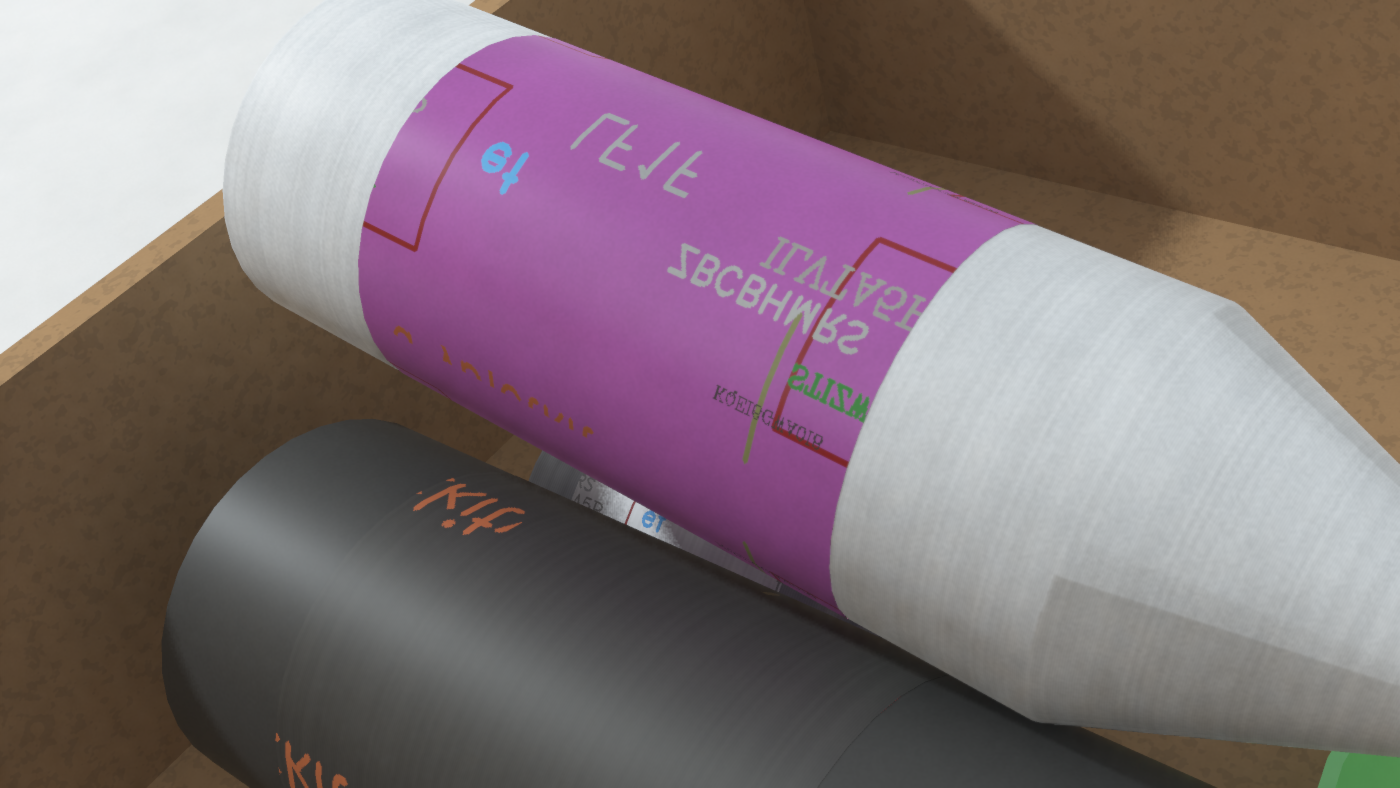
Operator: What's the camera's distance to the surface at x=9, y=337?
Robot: 589 mm
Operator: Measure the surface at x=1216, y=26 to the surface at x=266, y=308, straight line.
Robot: 262 mm
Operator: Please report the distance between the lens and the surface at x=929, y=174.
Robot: 529 mm
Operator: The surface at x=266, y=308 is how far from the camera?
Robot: 396 mm
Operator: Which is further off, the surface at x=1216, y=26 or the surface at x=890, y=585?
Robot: The surface at x=1216, y=26
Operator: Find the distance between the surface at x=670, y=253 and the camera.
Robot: 270 mm
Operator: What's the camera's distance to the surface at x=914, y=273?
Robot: 255 mm
